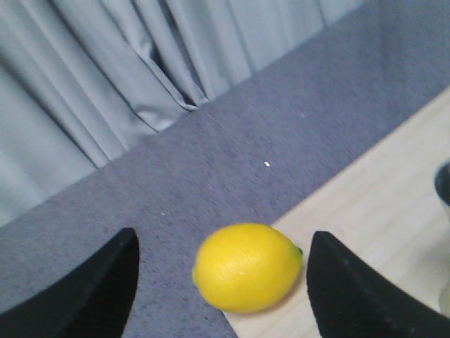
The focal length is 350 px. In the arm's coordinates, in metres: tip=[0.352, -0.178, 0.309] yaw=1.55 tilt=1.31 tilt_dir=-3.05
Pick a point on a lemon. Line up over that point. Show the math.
Lemon: at (247, 267)
Where the gripper would land: below the image
Offset right in the image ≈ -0.027 m
Offset up in the image ≈ 0.081 m
Image right, in the arm's axes = (cos(yaw), sin(yaw)) = (cos(1.55), sin(1.55)) = (0.021, 1.000)
Image up, in the arm's axes = (-sin(yaw), cos(yaw)) = (-1.000, 0.021)
Move = offset right × image right + offset up × image up = -0.027 × (0.021, 1.000) + 0.081 × (-1.000, 0.021) = (-0.082, -0.025) m
Goal = tip + move = (0.352, -0.178) + (-0.082, -0.025) = (0.270, -0.203) m
Length of the move = √((-0.082)² + (-0.025)²) = 0.086 m
Already lined up (within 0.02 m)? 0.086 ≥ 0.02, so no
